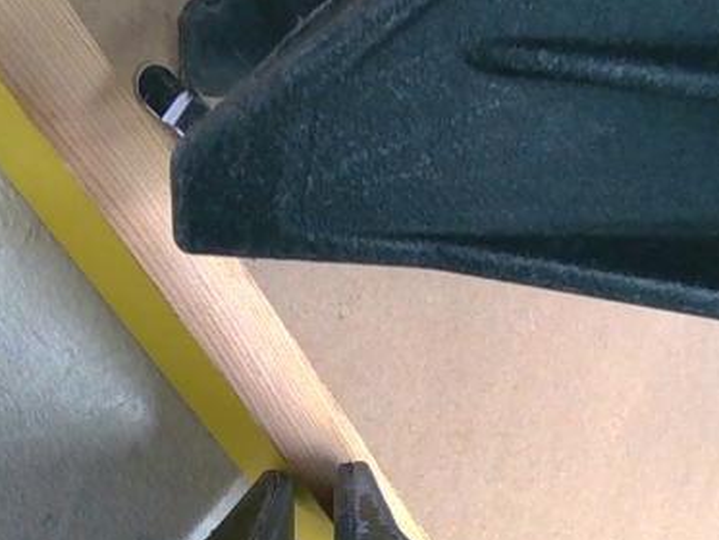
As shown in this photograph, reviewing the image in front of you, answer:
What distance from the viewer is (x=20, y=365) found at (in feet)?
0.414

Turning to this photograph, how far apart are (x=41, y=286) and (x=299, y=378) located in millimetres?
44

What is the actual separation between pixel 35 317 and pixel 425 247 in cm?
6.9

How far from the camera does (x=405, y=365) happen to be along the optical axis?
179mm

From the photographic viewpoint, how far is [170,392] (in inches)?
5.64

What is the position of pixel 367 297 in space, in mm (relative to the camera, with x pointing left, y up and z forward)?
(-2, -6, 171)

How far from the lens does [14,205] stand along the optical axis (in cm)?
12.6

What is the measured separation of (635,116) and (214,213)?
44mm

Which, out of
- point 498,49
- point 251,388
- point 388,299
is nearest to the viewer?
point 498,49

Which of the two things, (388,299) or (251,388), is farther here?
(388,299)

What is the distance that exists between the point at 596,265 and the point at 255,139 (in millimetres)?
38

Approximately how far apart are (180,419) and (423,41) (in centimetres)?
9.0

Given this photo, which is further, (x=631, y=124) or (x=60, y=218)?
(x=60, y=218)

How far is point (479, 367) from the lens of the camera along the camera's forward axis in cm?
19.6

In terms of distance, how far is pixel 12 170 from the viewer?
0.405ft

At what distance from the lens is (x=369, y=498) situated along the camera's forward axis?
118 millimetres

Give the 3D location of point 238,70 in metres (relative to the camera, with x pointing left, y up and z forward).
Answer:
(0.019, 0.031, 0.133)

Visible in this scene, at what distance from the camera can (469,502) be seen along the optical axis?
0.194m

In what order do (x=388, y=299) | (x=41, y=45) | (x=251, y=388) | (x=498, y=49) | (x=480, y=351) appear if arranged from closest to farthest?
(x=498, y=49)
(x=41, y=45)
(x=251, y=388)
(x=388, y=299)
(x=480, y=351)

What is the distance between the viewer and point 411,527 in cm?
17.3

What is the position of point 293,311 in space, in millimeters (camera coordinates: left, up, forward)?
(12, -8, 157)

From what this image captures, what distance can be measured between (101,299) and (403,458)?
0.076m

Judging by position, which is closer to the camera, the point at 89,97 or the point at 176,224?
the point at 176,224
